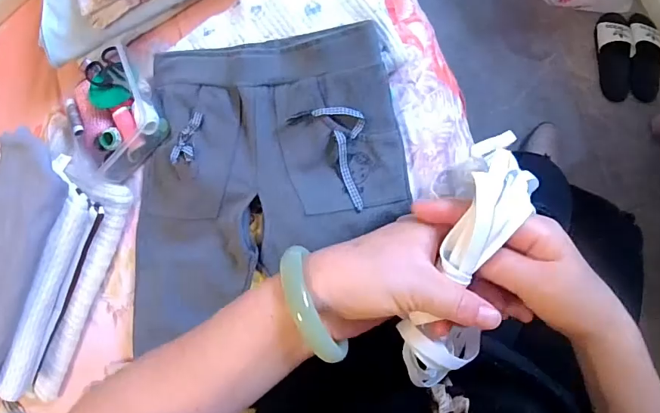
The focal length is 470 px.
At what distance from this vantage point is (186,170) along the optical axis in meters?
0.498

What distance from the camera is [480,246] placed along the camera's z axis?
26.0 centimetres

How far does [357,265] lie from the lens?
262 millimetres

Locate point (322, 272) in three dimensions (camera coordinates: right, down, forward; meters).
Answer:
(-0.004, 0.037, 0.260)

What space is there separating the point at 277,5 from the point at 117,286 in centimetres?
39.7

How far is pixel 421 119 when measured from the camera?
0.514 m

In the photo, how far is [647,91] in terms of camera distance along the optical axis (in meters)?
0.957

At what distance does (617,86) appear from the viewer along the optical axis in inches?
37.90

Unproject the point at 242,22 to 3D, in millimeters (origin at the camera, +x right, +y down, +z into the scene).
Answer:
(-105, -221, 516)

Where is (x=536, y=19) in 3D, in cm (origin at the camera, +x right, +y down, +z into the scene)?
(49.0, -48.4, 100.6)

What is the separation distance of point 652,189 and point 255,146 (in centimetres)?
96.4

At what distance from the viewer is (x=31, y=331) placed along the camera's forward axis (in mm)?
486

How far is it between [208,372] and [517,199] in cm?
21.6

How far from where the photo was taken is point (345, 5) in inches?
19.00

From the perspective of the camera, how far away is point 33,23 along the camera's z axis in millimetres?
608
